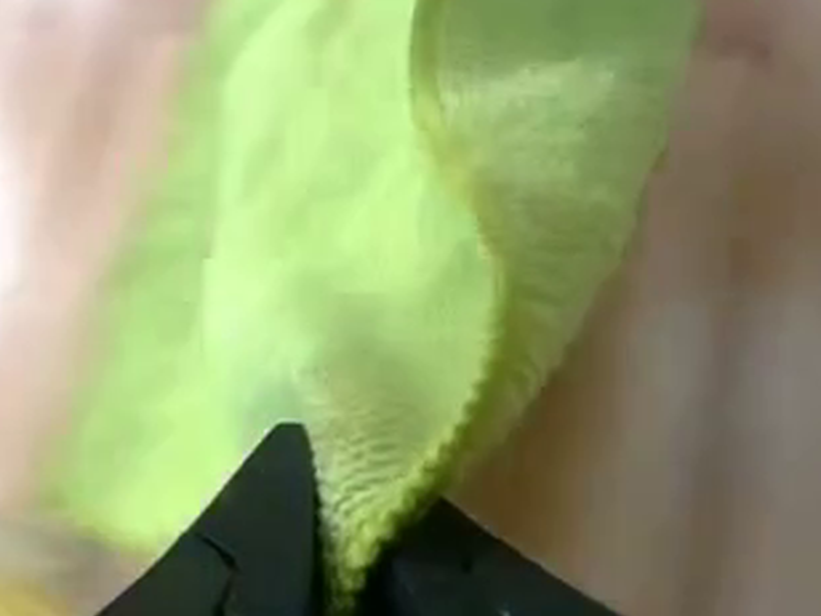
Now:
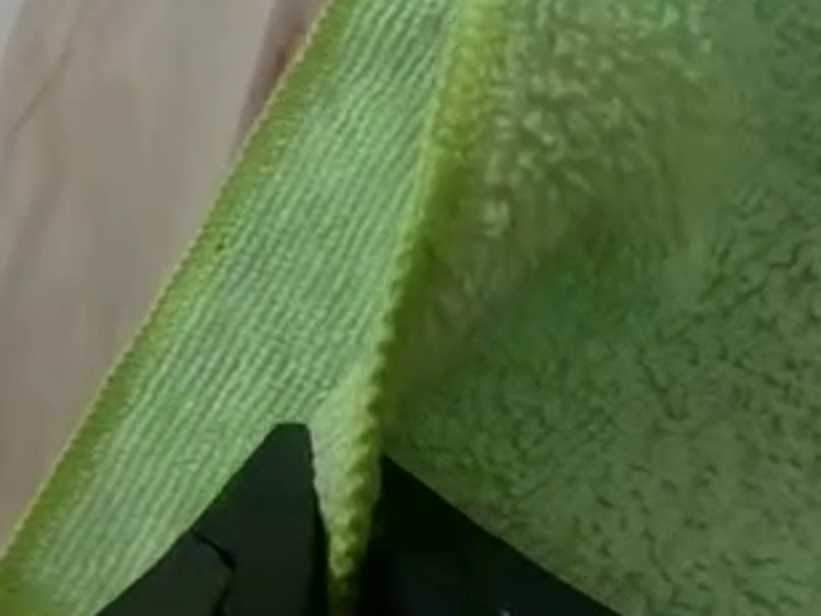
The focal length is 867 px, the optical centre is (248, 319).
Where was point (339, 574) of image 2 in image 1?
on the gripper
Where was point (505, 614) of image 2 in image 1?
on the gripper
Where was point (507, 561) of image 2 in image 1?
on the gripper
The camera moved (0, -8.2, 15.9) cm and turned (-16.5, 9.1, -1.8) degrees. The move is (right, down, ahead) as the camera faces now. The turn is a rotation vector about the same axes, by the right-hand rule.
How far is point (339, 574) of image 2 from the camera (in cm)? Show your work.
Same point in image 1: it moves with the camera, so can't triangulate
Depth by eye ≈ 8.1 cm
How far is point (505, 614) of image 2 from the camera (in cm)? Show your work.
Same point in image 1: it moves with the camera, so can't triangulate
Depth by eye ≈ 6.2 cm
